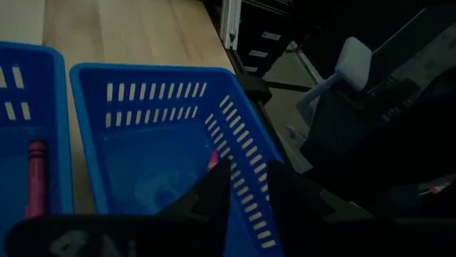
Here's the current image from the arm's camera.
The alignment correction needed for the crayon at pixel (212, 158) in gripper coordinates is 2cm to the left and 3cm down.
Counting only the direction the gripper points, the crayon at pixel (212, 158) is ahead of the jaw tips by 8cm.
